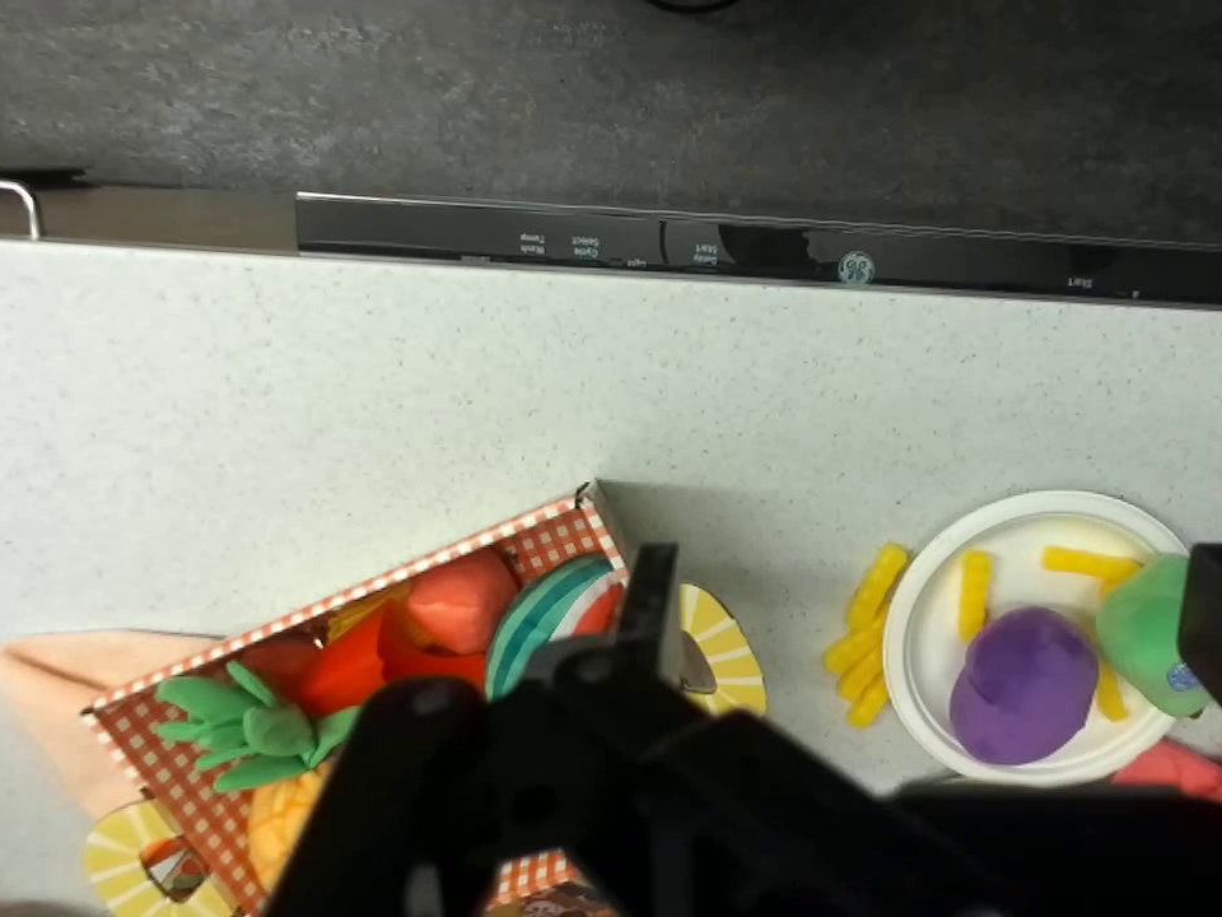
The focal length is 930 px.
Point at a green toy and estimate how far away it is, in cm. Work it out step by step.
Position in the image: (1141, 631)
Edges: (1137, 571), (1159, 708)
Size in the image = √((1159 - 1137)² + (708 - 571)²) = 139 px
Real size ≈ 6.8 cm
Distance from the camera = focal length · real size / size in the image = 930 · 6.8 / 139 = 45.5 cm
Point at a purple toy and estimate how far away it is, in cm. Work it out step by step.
Position in the image: (1021, 688)
Edges: (1000, 764), (1051, 610)
Size in the image = √((1051 - 1000)² + (764 - 610)²) = 162 px
Real size ≈ 8.3 cm
Distance from the camera = focal length · real size / size in the image = 930 · 8.3 / 162 = 47.6 cm
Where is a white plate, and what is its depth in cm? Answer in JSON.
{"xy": [903, 661], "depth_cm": 50.3}
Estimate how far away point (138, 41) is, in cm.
119.3
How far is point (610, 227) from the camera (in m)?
0.52
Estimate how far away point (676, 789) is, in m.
0.09
